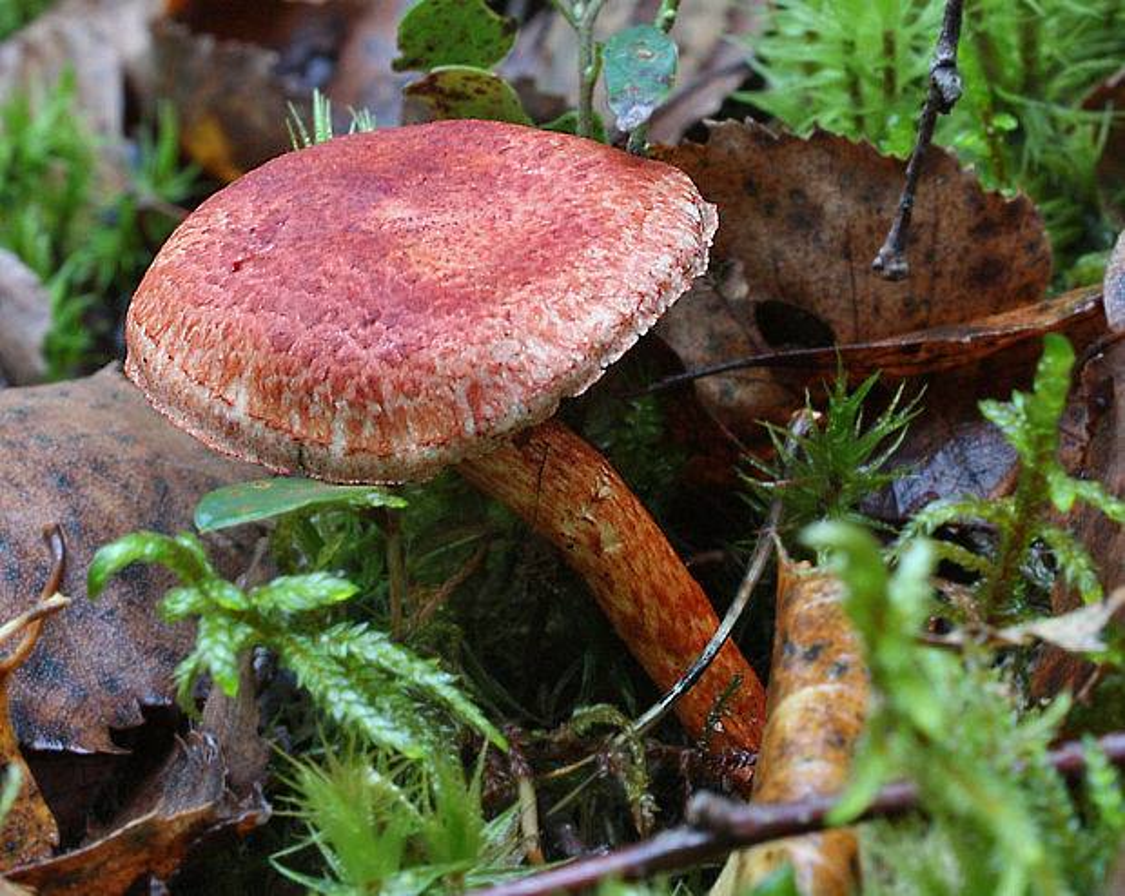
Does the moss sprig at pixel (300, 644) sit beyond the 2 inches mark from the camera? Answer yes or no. Yes.
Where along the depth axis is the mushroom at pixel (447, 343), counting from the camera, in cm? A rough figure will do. The depth is 12 centimetres.
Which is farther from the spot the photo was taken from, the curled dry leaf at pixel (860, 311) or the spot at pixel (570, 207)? The curled dry leaf at pixel (860, 311) is further away.
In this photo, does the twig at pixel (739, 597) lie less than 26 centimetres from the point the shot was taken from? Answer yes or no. Yes.
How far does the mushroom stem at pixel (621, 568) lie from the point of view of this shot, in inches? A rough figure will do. The camera is 5 inches from the mushroom stem at pixel (621, 568).
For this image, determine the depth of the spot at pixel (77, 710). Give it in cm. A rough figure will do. 13 centimetres, roughly.
